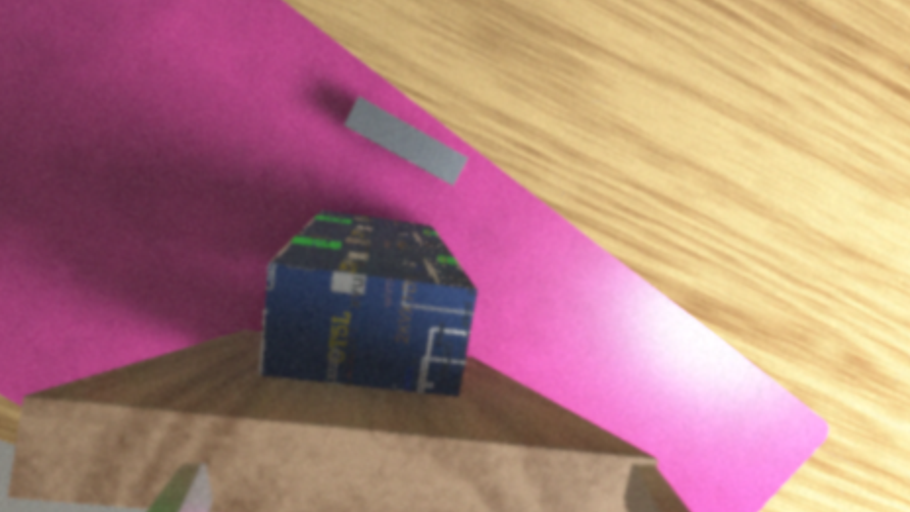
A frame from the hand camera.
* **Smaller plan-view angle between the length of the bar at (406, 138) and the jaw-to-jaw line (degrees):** 28
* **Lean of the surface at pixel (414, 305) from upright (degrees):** 90
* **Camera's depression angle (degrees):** 77
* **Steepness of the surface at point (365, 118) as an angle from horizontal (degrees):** 0
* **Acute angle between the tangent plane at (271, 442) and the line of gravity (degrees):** 75
